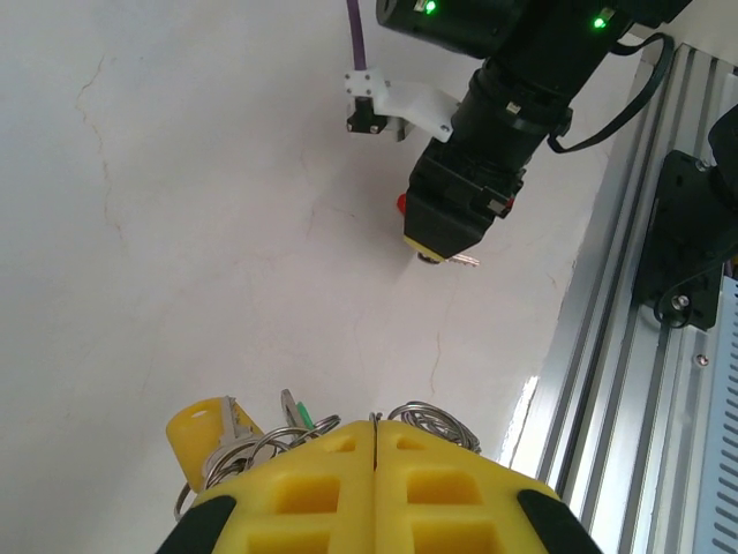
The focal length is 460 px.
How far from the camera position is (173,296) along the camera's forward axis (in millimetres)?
339

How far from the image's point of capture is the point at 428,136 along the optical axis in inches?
17.58

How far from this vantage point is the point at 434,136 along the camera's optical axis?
0.287 m

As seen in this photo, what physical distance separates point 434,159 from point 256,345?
0.180 m

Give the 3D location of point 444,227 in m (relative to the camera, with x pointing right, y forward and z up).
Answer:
(0.050, 0.305, 0.032)

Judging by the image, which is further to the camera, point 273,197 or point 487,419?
point 273,197

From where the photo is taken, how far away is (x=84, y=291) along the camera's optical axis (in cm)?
33.0

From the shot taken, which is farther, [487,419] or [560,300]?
[560,300]

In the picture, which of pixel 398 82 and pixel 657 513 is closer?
pixel 398 82

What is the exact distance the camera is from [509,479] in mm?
67

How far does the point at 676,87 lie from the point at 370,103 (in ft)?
1.516

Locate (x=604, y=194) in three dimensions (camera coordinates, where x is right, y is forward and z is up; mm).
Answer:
(234, 449, 81)

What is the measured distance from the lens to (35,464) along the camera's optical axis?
278mm

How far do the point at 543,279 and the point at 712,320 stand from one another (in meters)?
0.150

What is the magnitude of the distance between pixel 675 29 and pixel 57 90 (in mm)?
716

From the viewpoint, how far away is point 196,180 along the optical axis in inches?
15.21

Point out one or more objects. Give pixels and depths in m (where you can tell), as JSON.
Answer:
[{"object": "rail", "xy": [611, 346], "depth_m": 0.375}, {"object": "yellow tag", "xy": [196, 434]}, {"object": "small green tag", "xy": [303, 413]}]

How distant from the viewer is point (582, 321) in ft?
1.254
